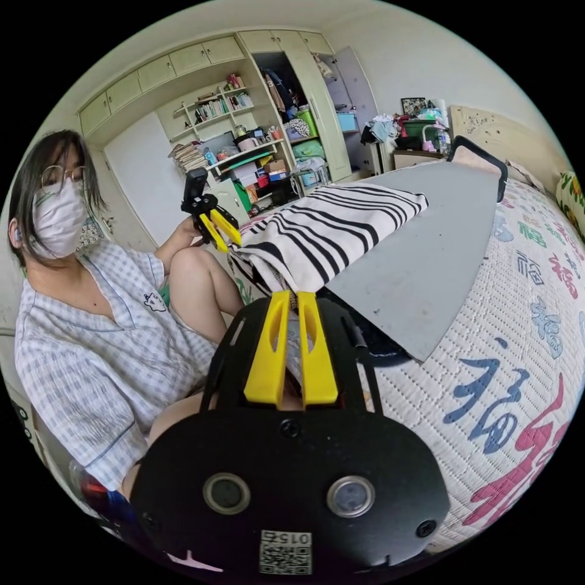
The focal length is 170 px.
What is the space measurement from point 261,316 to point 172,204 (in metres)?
2.821

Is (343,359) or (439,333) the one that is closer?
(343,359)

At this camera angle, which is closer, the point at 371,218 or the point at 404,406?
the point at 404,406

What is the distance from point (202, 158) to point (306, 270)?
219.5cm

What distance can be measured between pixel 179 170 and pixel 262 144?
1.091 meters

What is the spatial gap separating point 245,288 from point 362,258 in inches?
11.48

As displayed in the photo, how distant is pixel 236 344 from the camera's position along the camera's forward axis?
7.9cm

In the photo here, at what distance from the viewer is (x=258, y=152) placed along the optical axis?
1681 mm

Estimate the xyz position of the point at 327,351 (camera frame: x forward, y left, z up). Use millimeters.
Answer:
(76, -16, -25)

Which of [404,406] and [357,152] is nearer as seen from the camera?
[404,406]

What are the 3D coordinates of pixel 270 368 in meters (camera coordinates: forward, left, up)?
(0.069, 0.009, -0.031)

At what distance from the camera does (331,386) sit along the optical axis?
62mm

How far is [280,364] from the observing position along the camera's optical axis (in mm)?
71

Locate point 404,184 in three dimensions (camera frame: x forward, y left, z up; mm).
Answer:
(419, -368, 368)

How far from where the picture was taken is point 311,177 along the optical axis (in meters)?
2.075

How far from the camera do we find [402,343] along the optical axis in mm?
127

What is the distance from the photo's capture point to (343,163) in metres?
2.022

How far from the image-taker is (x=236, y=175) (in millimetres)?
1862

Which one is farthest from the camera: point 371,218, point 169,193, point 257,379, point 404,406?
point 169,193

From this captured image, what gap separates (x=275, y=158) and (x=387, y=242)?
2523 millimetres

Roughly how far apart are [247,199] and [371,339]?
2418mm

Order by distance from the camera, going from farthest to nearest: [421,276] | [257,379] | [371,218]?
1. [371,218]
2. [421,276]
3. [257,379]

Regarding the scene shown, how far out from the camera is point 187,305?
0.436 m
